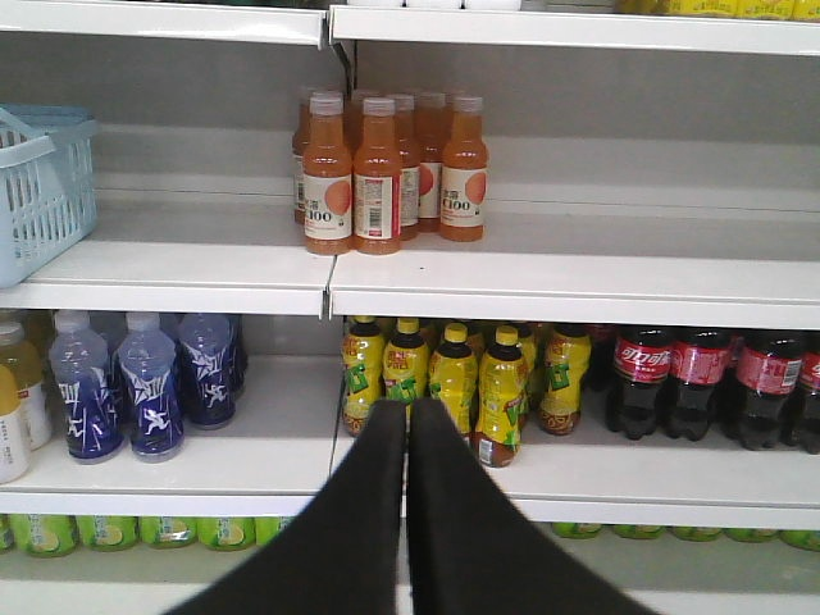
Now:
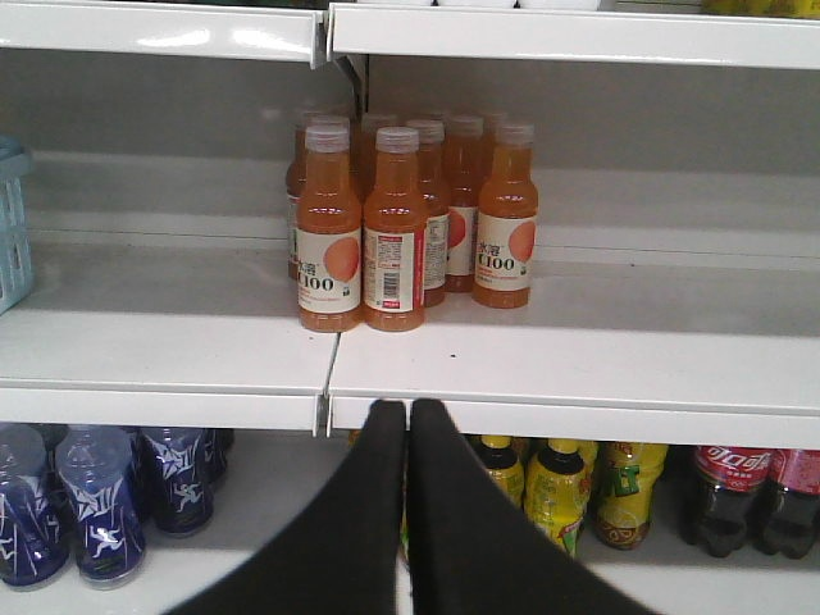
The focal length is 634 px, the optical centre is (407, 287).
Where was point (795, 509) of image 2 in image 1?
[691, 398]
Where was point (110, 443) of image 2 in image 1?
[160, 342]
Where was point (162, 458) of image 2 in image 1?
[196, 361]
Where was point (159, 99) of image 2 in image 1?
[189, 81]
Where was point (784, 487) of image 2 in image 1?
[683, 382]
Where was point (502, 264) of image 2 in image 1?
[461, 206]
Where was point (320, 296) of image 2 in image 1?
[321, 226]
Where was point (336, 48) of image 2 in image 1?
[335, 35]
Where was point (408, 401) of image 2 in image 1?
[387, 293]
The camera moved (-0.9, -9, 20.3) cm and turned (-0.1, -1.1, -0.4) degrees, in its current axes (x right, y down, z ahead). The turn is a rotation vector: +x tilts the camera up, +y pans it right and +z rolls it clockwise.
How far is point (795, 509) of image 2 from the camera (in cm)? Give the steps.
Match in image 1: (691, 398)
Lens distortion: small
Corrected for the turn = (691, 398) rotated by (0.1, 1.1, 0.4) degrees = (705, 400)
Disparity in y = 400 - 509 = -109 px
Pixels from centre = 400 - 287 = 113 px
Depth = (focal length * move down - pixels from centre * move ahead) / disparity = (634 * (-9) - 113 * 20.3) / (-109) = (-5706 - 2293.9) / (-109) = -7999.9 / (-109) = 73.4 cm
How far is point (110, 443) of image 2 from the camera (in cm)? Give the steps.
Match in image 1: (160, 342)
Lens distortion: small
Corrected for the turn = (160, 342) rotated by (0.1, 1.1, 0.4) degrees = (174, 339)
Disparity in y = 339 - 443 = -104 px
Pixels from centre = 339 - 287 = 52 px
Depth = (focal length * move down - pixels from centre * move ahead) / disparity = (634 * (-9) - 52 * 20.3) / (-104) = (-5706 - 1055.6) / (-104) = -6761.6 / (-104) = 65.0 cm
